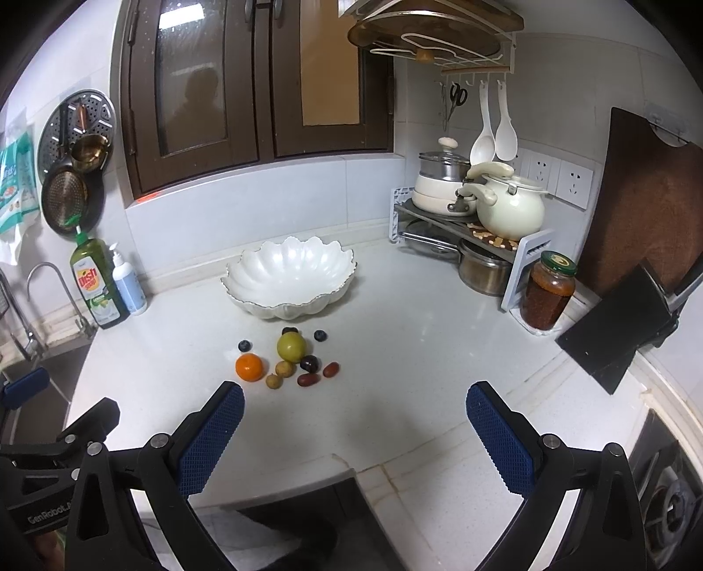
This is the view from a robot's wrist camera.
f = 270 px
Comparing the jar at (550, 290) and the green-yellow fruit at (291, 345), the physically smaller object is the green-yellow fruit.
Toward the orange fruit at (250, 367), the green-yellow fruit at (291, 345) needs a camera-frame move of 6.1 centimetres to the left, 3.2 centimetres down and 2.2 centimetres back.
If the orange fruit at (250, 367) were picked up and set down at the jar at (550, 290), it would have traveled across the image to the right.
